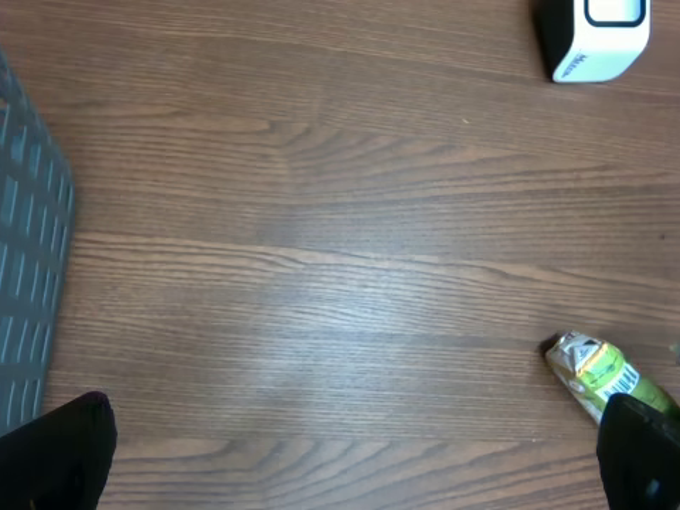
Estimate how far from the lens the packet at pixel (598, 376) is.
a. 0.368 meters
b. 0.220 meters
a
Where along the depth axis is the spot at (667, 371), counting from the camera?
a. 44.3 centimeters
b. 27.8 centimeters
a
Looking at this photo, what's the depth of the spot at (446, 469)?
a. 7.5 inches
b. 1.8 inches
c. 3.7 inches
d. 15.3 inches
d
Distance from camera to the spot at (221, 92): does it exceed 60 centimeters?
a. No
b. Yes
a
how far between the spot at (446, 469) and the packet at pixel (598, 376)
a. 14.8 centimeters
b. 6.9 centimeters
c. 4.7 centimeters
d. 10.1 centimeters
a
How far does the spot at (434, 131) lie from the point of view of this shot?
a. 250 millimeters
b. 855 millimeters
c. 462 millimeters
c
